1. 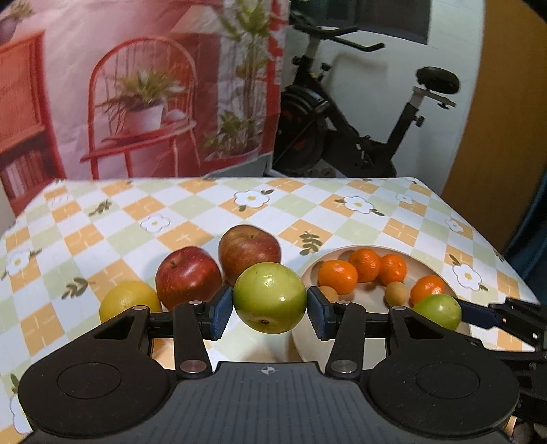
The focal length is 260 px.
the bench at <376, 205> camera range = 425 mm
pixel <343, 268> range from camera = 244 mm
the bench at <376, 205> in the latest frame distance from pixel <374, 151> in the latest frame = 793 mm
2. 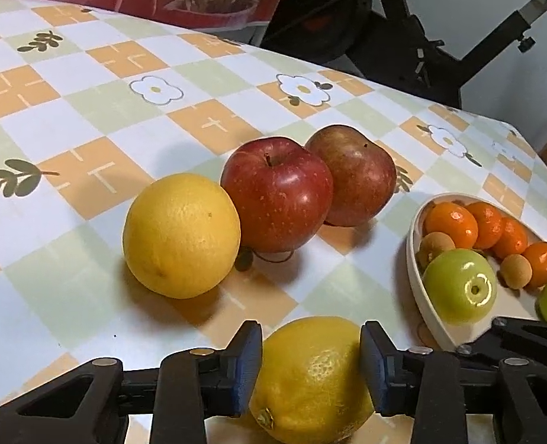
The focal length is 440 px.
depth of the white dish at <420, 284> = 249 mm
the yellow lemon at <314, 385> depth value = 139 mm
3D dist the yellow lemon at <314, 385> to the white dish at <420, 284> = 133 mm
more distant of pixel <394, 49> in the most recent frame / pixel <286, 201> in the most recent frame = pixel <394, 49> in the most recent frame
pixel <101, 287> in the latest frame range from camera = 203 mm
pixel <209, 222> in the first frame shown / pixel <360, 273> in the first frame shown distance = 210 mm
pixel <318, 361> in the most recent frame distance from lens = 143 mm
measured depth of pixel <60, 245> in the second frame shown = 210 mm
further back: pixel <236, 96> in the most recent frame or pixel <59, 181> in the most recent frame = pixel <236, 96> in the most recent frame
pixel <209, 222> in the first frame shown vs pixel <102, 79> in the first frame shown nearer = pixel <209, 222> in the first frame shown
